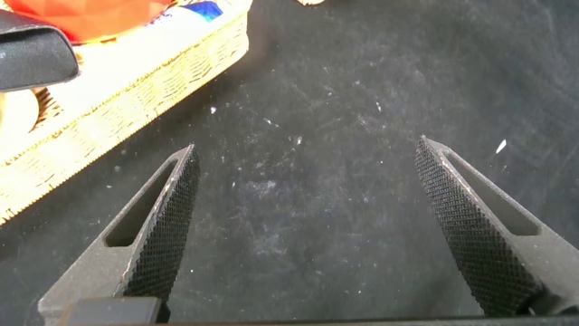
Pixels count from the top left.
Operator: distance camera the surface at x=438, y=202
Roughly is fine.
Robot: Looks like 10 cm.
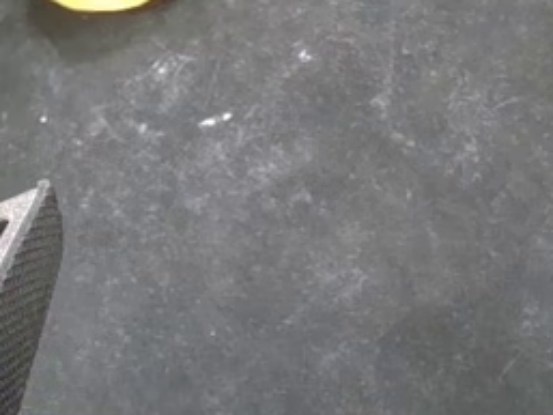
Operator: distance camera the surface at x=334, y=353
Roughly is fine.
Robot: Looks like 20 cm.
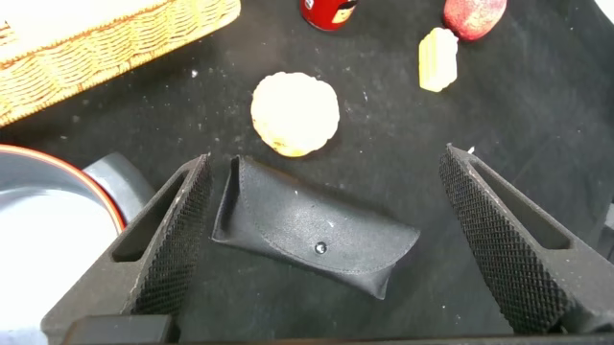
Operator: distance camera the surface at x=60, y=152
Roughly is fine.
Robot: Looks like 23 cm.
